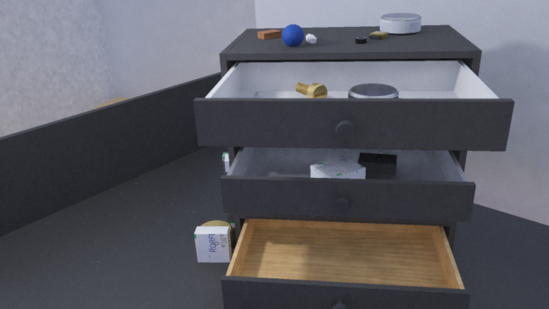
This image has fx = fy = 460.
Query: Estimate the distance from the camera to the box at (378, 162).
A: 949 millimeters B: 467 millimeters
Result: A
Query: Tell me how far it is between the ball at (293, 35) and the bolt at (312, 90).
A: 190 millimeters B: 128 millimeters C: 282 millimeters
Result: B
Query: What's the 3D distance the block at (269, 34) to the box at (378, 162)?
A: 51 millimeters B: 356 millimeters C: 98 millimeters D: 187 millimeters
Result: B
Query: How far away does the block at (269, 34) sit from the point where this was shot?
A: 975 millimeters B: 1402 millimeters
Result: A
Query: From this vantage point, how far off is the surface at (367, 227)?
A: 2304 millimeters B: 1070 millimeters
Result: B
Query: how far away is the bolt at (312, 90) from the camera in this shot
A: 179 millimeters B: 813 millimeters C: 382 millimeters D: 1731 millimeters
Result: B
